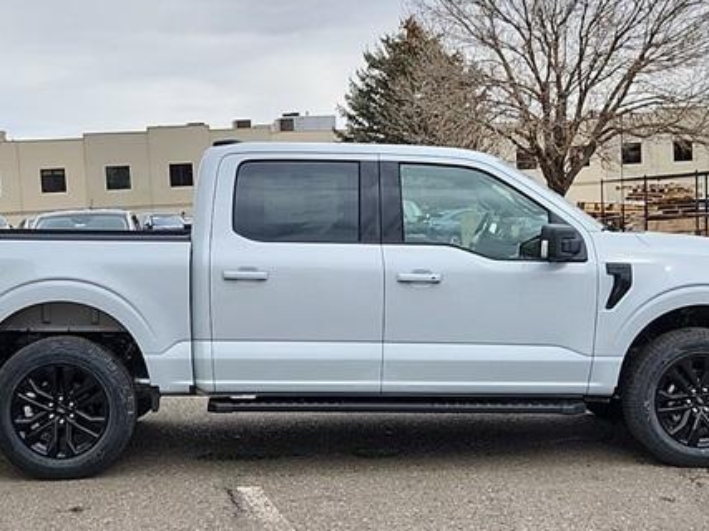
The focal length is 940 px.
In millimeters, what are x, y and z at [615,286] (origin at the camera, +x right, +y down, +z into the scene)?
(1560, 125, 5662)

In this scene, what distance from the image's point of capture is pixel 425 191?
19.0ft

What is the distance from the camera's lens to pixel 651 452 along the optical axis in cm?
577

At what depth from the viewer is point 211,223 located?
5.70 m

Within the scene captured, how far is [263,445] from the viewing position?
21.3ft

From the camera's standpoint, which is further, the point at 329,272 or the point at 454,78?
the point at 454,78

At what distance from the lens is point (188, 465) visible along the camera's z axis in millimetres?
5979

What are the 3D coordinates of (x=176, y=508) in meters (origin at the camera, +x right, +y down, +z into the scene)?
(-0.97, 1.32, 5.10)

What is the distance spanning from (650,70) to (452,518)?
25.1m

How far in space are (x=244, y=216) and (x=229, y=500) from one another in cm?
168

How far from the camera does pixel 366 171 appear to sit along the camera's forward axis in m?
5.81

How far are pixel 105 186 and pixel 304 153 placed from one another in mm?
55322

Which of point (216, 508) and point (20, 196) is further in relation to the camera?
point (20, 196)

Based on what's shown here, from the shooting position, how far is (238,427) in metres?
7.05

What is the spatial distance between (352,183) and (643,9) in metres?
24.2

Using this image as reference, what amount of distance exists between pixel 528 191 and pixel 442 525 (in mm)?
2137

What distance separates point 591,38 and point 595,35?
152 millimetres

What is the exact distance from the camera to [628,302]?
567 cm

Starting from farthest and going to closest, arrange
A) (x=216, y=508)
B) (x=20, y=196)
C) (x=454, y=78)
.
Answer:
(x=20, y=196), (x=454, y=78), (x=216, y=508)

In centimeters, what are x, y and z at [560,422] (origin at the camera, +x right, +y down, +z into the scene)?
(154, 118, 707)

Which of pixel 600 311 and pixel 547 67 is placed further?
pixel 547 67

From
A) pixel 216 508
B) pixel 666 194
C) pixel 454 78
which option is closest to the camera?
pixel 216 508

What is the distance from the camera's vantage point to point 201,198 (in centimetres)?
576
